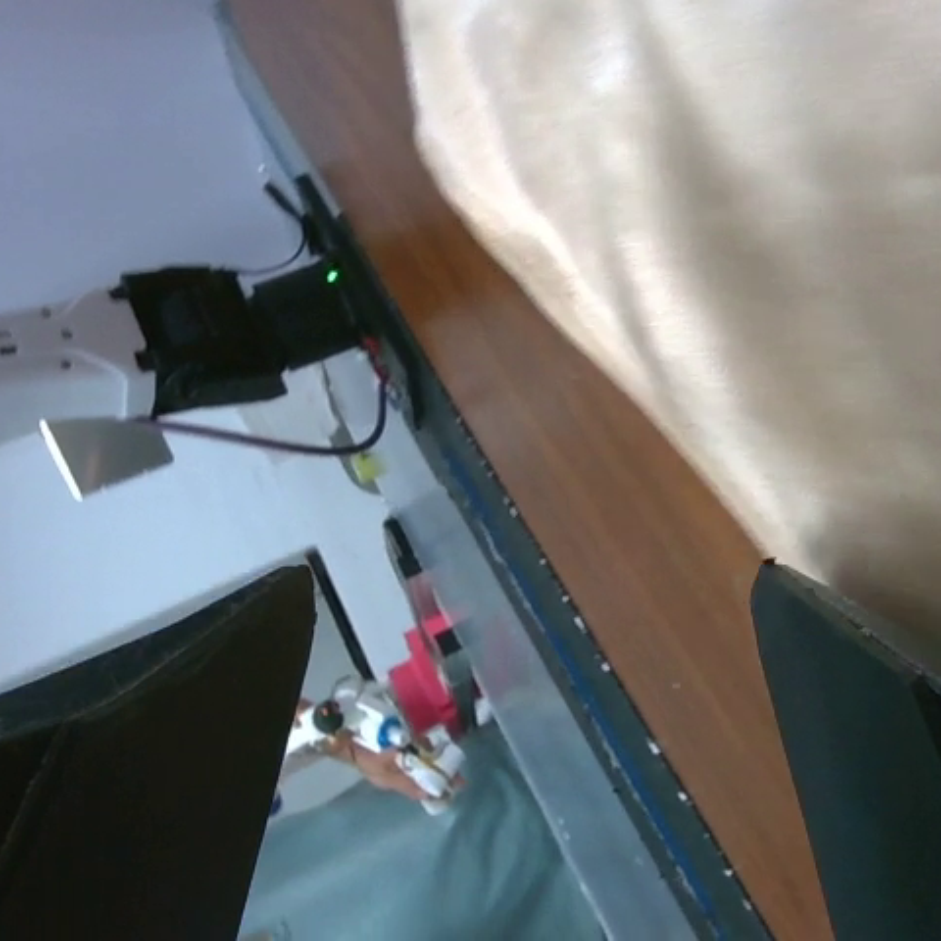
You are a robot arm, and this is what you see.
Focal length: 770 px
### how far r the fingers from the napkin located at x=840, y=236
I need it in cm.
8cm

